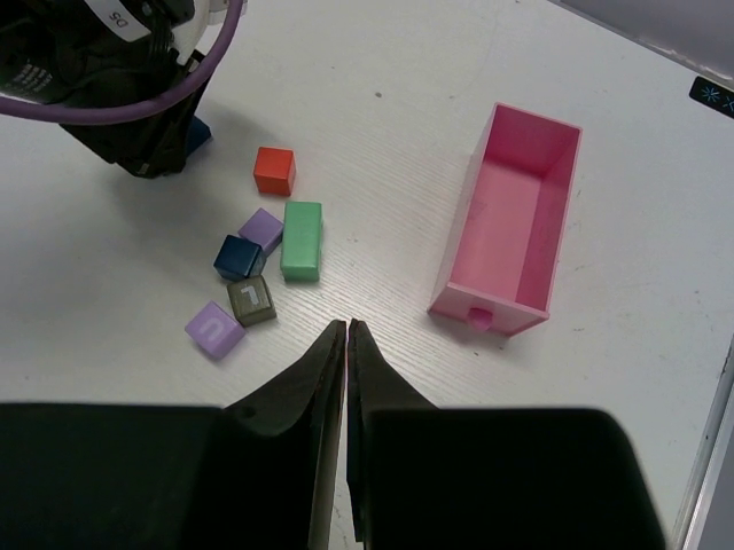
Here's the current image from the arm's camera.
### When the lilac block seen at x=212, y=329 is dragged toward the photo's centre, which side of it trails, right or left?
left

### Which direction, left or right, in the camera's frame, would you tell someone to slide the gripper so it sits level with the red block seen at x=273, y=172 side to side?
left

### In a horizontally flipped print of this photo, which half, right or left, should you tell a friend to check for the blue cube seen at x=241, y=260?
right

